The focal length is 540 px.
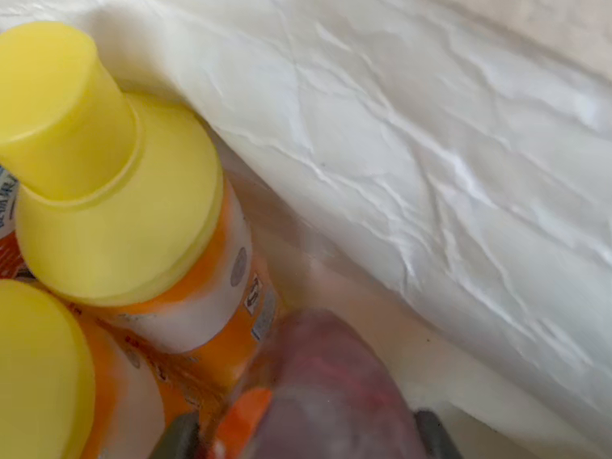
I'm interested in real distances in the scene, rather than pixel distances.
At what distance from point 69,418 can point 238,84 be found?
0.249 feet

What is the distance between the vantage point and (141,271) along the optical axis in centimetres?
13.0

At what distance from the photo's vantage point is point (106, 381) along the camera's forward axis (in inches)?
5.48

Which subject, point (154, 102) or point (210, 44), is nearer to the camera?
point (210, 44)

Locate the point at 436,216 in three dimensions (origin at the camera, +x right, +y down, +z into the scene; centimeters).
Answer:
(2.5, -0.3, 10.5)

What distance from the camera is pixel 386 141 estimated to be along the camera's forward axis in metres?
0.100

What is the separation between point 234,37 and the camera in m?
0.108

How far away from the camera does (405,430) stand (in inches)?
3.31

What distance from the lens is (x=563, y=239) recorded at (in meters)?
0.086

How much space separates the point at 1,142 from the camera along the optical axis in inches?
3.82

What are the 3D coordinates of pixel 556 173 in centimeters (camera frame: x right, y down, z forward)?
(3.6, -0.8, 7.7)

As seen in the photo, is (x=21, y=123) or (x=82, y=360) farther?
(x=82, y=360)

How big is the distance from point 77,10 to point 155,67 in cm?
2.6

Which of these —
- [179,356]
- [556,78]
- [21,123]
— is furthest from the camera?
[179,356]

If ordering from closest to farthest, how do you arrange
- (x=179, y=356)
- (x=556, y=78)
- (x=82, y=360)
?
(x=556, y=78) < (x=82, y=360) < (x=179, y=356)

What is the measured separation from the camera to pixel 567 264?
0.089m

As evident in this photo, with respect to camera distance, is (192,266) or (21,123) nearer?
(21,123)

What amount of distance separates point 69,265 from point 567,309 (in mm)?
104

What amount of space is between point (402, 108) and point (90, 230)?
2.92 inches

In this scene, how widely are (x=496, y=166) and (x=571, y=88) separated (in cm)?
2.2

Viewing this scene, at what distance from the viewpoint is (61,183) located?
0.112 meters

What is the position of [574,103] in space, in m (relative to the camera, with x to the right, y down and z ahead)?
(0.033, -0.015, 0.066)

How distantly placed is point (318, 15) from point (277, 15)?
0.034 ft
